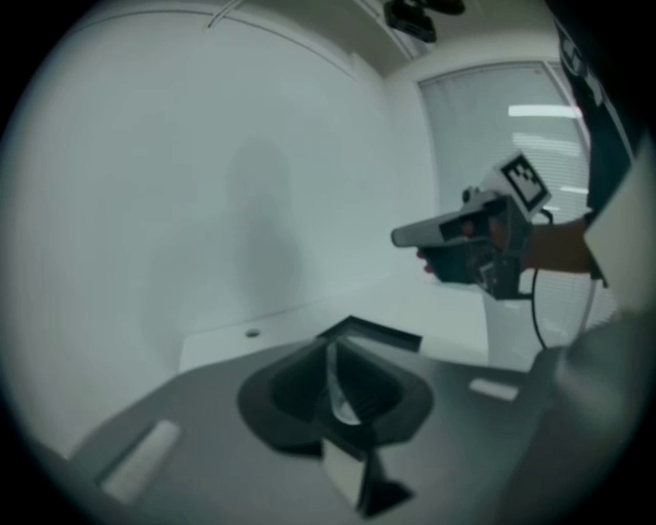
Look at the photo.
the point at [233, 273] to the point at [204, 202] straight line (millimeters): 217
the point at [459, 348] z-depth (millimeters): 289
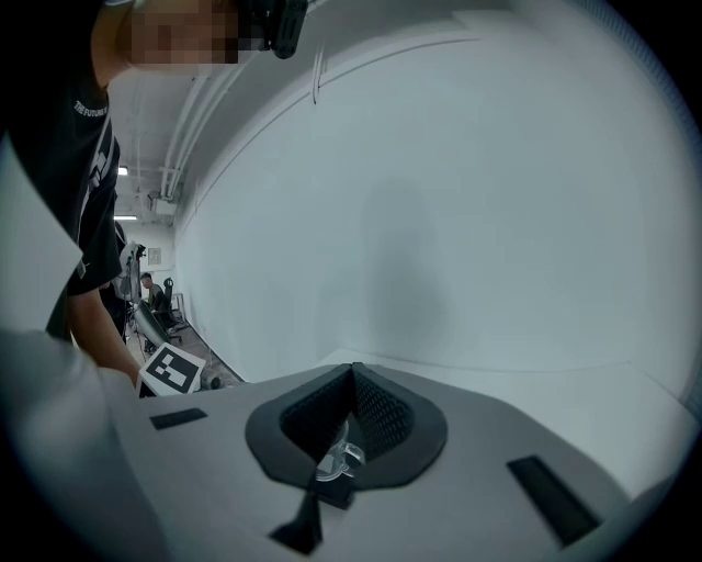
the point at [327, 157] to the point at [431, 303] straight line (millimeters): 693
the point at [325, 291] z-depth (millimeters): 662
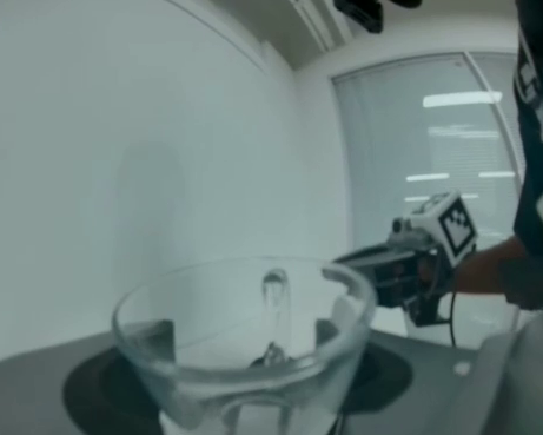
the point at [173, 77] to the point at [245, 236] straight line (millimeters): 627
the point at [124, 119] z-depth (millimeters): 337
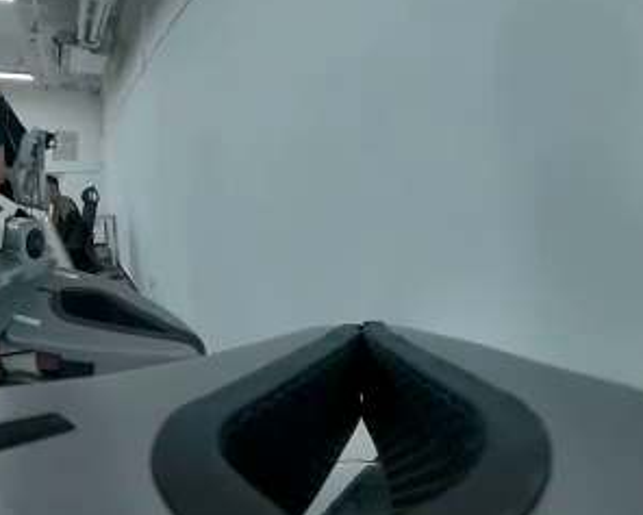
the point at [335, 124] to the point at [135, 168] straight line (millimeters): 2450
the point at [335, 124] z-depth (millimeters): 709
